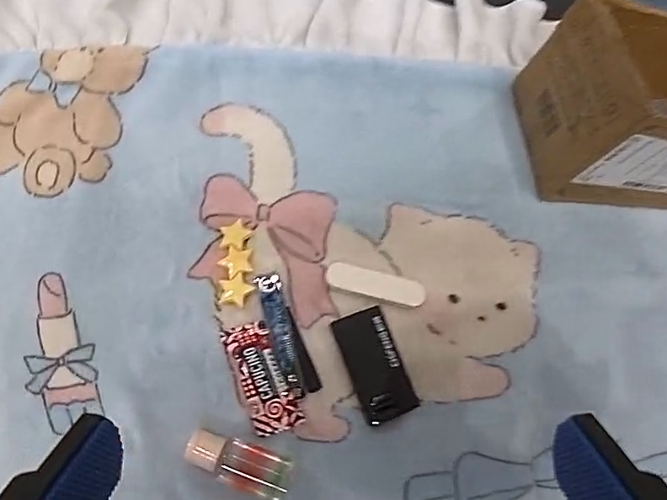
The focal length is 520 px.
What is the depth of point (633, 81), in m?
0.23
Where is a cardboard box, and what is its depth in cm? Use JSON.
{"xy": [637, 107], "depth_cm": 23.3}
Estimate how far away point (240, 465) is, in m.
0.25
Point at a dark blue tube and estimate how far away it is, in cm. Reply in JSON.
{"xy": [290, 340], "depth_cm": 27.3}
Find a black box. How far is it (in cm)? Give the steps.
Position in the image: (374, 365)
Endpoints: (352, 313), (395, 418)
Apparent size = √((395 − 352)² + (418 − 313)²) = 113 px
True size ≈ 6.2 cm
Depth = focal length × true size / apparent size = 520 × 6.2 / 113 = 28.5 cm
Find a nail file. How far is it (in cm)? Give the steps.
Position in the image: (376, 285)
Endpoints: (326, 273), (425, 297)
Apparent size = √((425 − 326)² + (297 − 273)²) = 102 px
True size ≈ 5.9 cm
Depth = focal length × true size / apparent size = 520 × 5.9 / 102 = 30.1 cm
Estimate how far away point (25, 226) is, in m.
0.26
